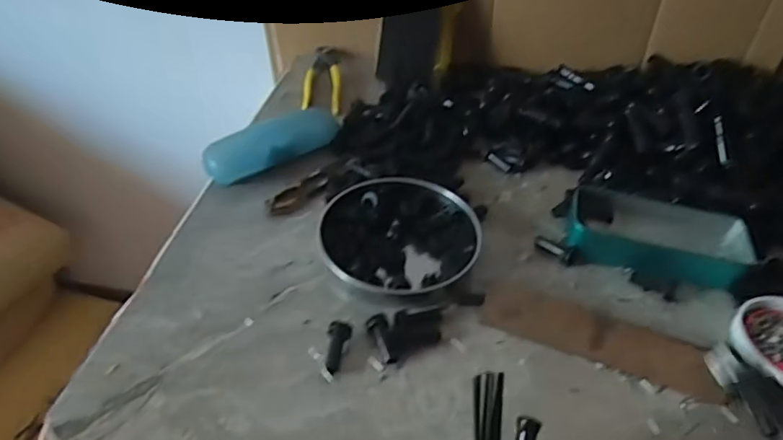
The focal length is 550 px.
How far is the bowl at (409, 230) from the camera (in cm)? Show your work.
Edges: (317, 237), (482, 237)
True span parallel to the image plane ≈ 14.6 cm
Apparent span = 482 - 317 = 165 px
Depth = focal length · true span / apparent span = 550 · 14.6 / 165 = 48.7 cm
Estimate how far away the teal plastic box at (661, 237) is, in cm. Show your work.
Edges: (566, 219), (757, 261)
True span parallel to the image plane ≈ 17.5 cm
Apparent span = √((757 - 566)² + (261 - 219)²) = 196 px
Depth = focal length · true span / apparent span = 550 · 17.5 / 196 = 49.1 cm
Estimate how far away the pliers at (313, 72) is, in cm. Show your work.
Edges: (336, 50), (330, 112)
True span parallel to the image plane ≈ 8.3 cm
Apparent span = √((336 - 330)² + (112 - 50)²) = 62 px
Depth = focal length · true span / apparent span = 550 · 8.3 / 62 = 73.6 cm
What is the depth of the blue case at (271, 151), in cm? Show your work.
Edges: (204, 170), (334, 117)
True span parallel to the image plane ≈ 14.7 cm
Apparent span = √((334 - 204)² + (170 - 117)²) = 140 px
Depth = focal length · true span / apparent span = 550 · 14.7 / 140 = 57.8 cm
